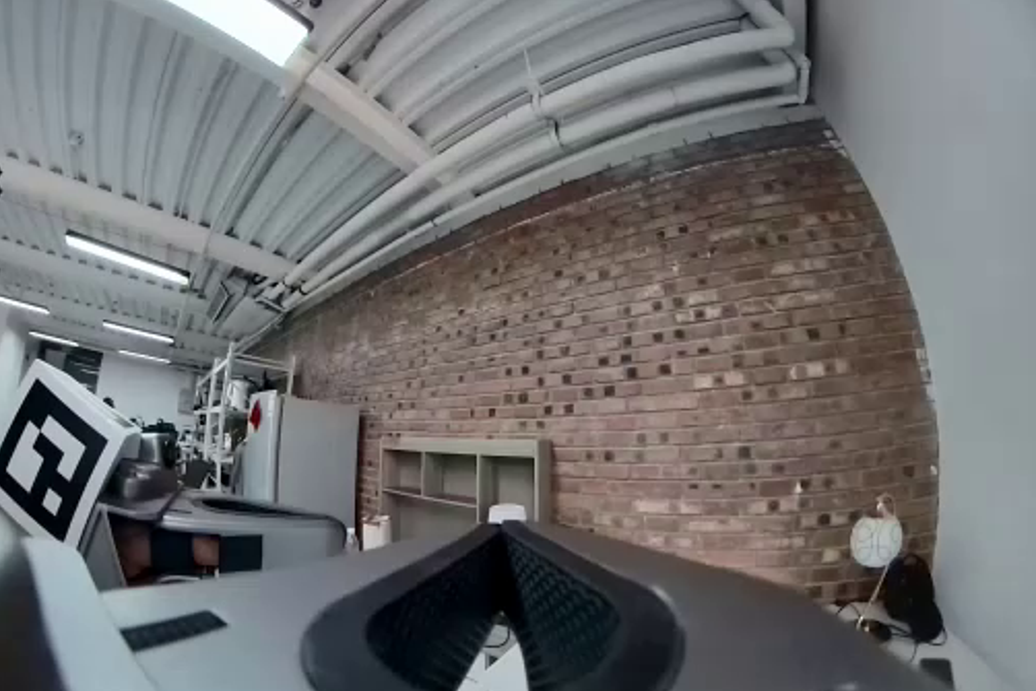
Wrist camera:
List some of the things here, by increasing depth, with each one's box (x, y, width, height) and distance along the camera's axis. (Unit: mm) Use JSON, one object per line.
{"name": "white paper roll", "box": [363, 516, 29, 35], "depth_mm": 1209}
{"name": "white refrigerator", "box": [235, 390, 124, 138], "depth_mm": 1441}

